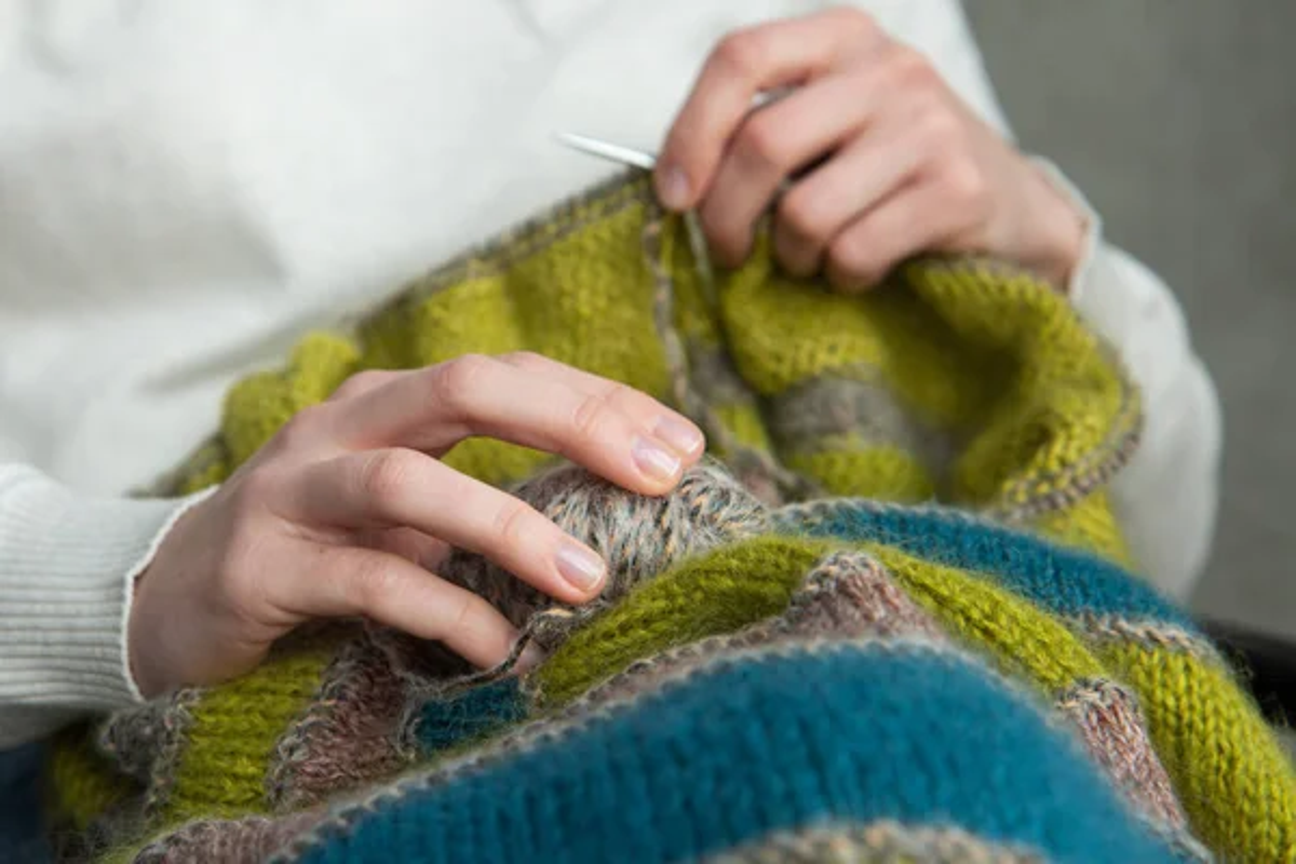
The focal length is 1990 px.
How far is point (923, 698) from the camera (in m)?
0.442
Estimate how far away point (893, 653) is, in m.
0.454
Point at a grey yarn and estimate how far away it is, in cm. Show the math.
Pixel: (616, 538)
Edges: (465, 586), (750, 495)
Apparent size = sqrt((750 - 465)**2 + (586 - 495)**2) = 299 px
Actual size ~ 8.5 cm
Distance = focal length * actual size / apparent size = 1990 * 8.5 / 299 = 56.6 cm
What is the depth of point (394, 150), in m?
0.787
